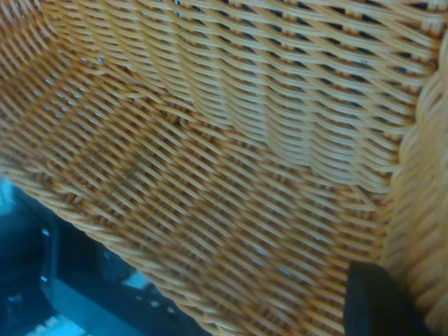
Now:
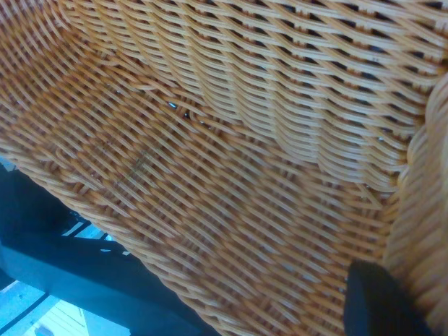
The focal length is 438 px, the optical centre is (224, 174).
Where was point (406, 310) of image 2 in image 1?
on the gripper
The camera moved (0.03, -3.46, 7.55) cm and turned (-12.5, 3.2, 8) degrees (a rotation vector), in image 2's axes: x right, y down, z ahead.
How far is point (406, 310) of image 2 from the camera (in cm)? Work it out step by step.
Same point in image 1: it moves with the camera, so can't triangulate
Estimated depth: about 9.3 cm
